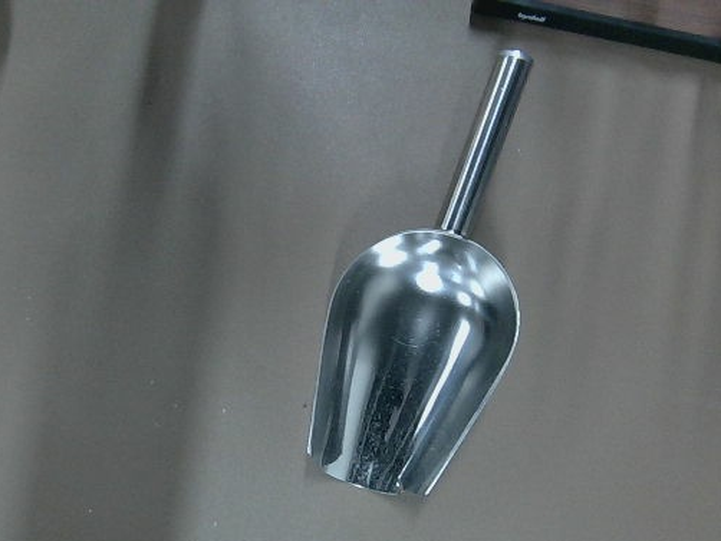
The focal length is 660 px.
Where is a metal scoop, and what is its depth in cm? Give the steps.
Pixel: (420, 337)
Endpoints: (384, 240), (519, 317)
Span in pixels = sqrt((519 - 384)**2 + (317 - 240)**2) = 155 px
Real span ~ 7.9 cm
Distance from the camera = focal length * real span / span in pixels = 660 * 7.9 / 155 = 33.6 cm
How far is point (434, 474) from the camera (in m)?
0.358
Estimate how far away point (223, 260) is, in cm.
37.6
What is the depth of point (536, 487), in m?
0.380
